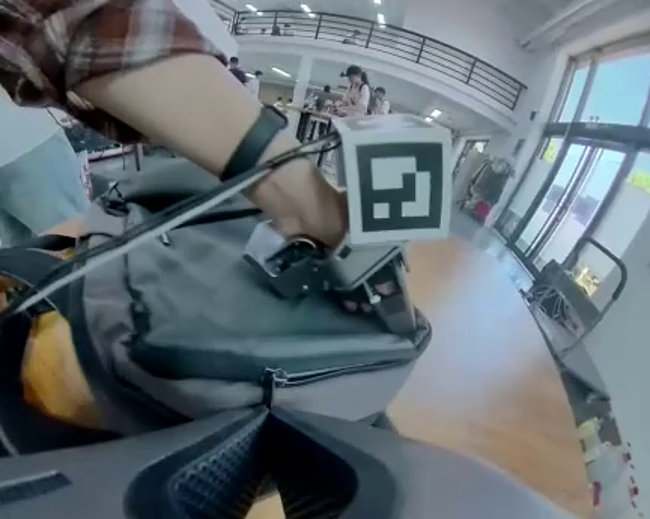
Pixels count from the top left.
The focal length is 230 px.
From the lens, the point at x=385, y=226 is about 163 mm away.
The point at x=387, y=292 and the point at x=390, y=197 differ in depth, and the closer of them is the point at x=390, y=197.
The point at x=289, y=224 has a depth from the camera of 192 mm.
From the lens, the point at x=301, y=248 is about 193 mm away.
